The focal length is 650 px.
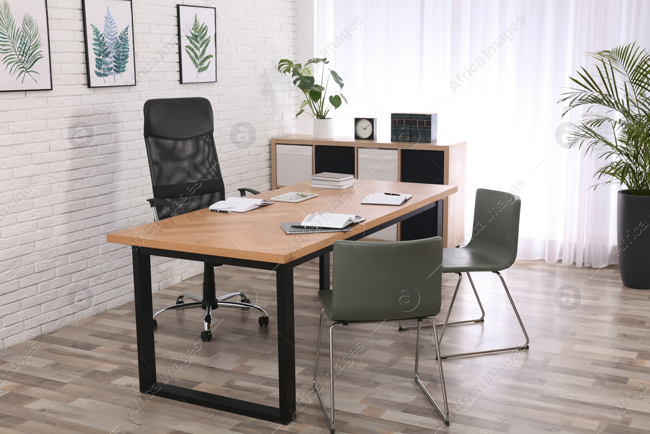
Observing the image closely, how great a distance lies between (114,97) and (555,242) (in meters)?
3.46

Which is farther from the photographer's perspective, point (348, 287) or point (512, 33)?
point (512, 33)

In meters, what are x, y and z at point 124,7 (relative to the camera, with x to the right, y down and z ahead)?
(-1.26, -1.31, 4.07)

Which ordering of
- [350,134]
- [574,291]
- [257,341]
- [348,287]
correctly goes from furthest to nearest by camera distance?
1. [350,134]
2. [574,291]
3. [257,341]
4. [348,287]

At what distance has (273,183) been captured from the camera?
5797mm

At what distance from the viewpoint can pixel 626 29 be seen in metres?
4.66

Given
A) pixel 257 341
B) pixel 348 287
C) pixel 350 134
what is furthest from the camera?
pixel 350 134

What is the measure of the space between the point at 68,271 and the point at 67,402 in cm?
117

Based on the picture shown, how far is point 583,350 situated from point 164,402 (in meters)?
2.14

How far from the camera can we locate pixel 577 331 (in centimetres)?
367

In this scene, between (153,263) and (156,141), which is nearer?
(156,141)

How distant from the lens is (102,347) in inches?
139

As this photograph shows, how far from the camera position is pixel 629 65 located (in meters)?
4.54

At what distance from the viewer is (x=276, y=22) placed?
18.7ft

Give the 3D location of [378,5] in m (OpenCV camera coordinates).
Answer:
(0.46, -1.82, 5.59)

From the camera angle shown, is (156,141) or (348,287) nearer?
(348,287)

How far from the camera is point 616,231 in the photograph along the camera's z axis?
16.3 feet

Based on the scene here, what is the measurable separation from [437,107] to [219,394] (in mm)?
3406

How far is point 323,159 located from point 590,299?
2.44 metres

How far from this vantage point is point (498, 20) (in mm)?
5102

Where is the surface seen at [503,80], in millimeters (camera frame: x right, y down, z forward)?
(1423, -1082, 5156)

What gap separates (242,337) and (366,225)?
1102 mm

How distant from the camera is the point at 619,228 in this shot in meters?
4.50
